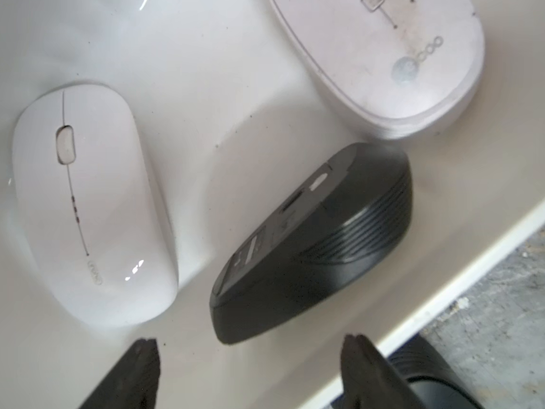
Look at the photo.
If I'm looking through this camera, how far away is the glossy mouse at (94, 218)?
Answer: ~134mm
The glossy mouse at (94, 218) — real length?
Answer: ~103mm
